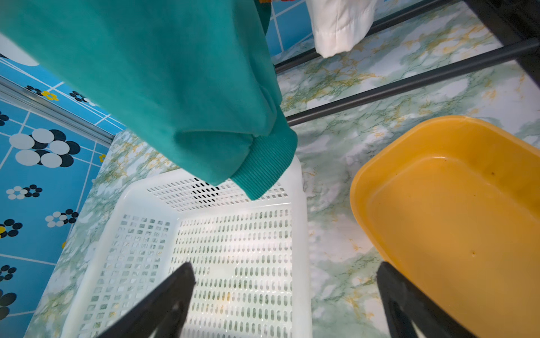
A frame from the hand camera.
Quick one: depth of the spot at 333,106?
That's 342 mm.
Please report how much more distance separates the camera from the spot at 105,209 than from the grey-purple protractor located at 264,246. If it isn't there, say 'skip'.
skip
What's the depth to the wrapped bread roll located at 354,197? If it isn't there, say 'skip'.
skip
